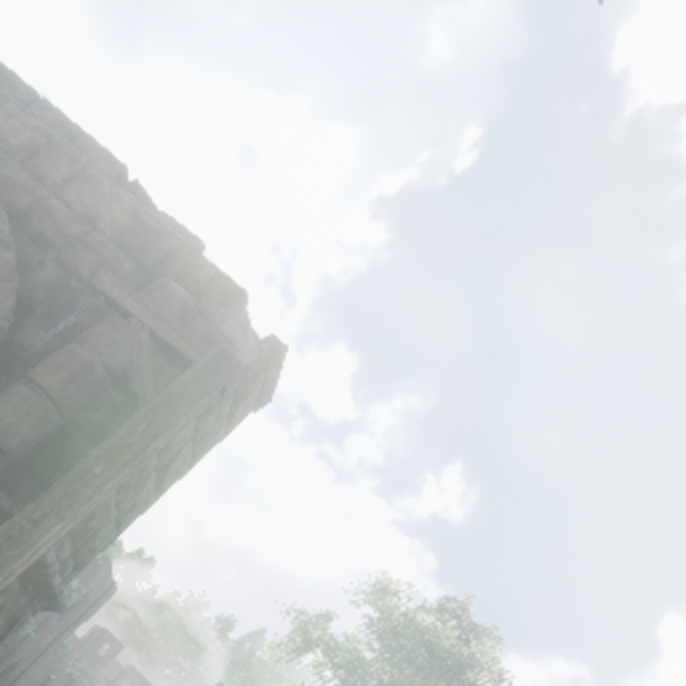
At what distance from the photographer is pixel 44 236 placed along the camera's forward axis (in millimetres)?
10396

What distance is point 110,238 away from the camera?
10.6 meters

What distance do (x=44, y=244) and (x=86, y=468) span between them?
4.05 m

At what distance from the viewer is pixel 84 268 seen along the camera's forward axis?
10.3 metres

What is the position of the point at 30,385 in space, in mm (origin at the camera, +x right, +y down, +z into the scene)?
(-3010, 454, 9199)

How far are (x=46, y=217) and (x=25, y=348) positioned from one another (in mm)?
1715

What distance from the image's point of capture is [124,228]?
10.7 meters

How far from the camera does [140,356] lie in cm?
781

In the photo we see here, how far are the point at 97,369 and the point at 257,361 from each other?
213cm

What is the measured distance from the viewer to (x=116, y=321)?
981cm

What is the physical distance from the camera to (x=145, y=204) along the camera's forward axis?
439 inches

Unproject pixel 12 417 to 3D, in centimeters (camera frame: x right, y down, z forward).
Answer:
(-311, 75, 898)

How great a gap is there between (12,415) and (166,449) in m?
1.94

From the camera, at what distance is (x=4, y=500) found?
8.61m

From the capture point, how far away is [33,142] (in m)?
11.0

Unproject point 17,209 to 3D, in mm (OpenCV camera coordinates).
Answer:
(-3552, -1479, 10509)
